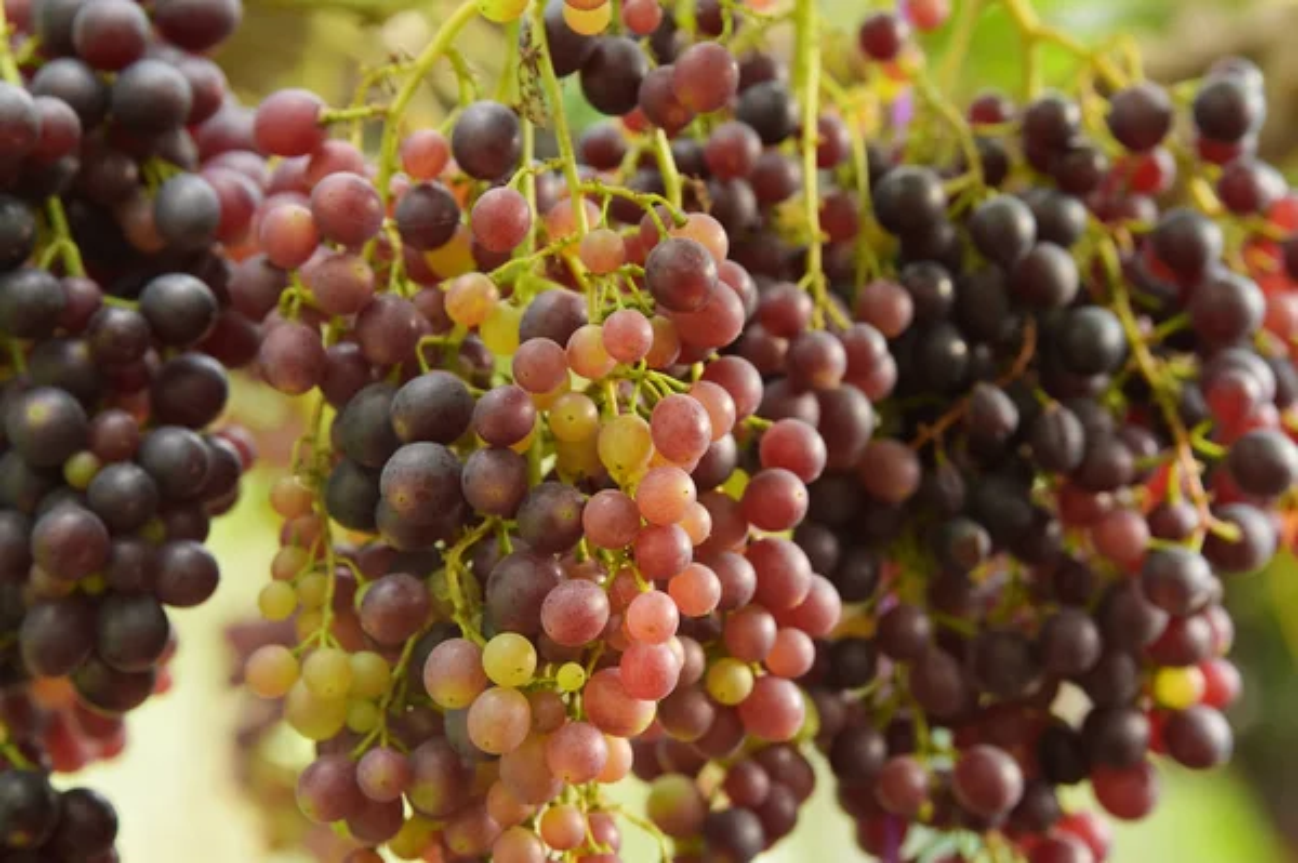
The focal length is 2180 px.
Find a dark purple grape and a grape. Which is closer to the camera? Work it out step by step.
Dark purple grape: pixel (150, 98), depth ~ 50.0 cm
Grape: pixel (522, 591), depth ~ 41.7 cm
Depths: 41.7 < 50.0
Closer: grape
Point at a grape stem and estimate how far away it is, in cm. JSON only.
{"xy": [457, 585], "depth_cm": 43.6}
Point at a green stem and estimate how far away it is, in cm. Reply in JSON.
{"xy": [528, 182], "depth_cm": 44.8}
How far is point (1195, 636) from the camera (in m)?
0.542
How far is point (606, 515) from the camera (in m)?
0.410
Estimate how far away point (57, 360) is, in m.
0.488
